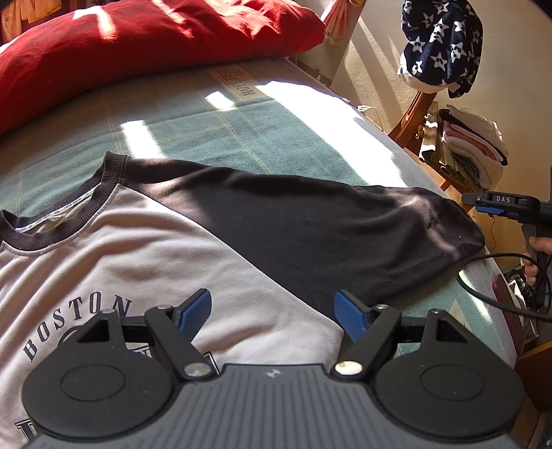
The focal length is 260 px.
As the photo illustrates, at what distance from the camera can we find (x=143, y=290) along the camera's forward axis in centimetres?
18.9

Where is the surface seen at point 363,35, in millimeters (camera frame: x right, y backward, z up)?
(550, -1149, 1200)

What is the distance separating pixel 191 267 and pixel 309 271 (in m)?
0.11

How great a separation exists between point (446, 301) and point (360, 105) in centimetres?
145.8

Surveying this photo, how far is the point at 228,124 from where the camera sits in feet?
1.15

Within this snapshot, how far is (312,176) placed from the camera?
325mm

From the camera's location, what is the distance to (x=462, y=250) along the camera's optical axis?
1.018ft

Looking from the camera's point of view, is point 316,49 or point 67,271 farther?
point 316,49

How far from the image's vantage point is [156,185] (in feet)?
0.82

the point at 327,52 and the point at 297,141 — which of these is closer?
the point at 297,141

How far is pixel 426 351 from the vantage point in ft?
0.20

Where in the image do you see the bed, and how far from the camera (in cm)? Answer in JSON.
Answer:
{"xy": [242, 138], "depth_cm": 34.1}

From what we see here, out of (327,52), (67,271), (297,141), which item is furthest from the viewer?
(327,52)

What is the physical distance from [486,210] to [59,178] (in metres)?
0.58

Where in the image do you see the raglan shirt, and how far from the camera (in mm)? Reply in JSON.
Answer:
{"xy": [145, 263], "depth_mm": 201}

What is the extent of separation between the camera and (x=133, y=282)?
0.621ft

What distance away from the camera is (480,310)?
0.28m

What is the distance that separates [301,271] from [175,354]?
183 millimetres

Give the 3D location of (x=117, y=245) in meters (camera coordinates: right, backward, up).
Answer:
(-0.139, -0.200, -0.010)
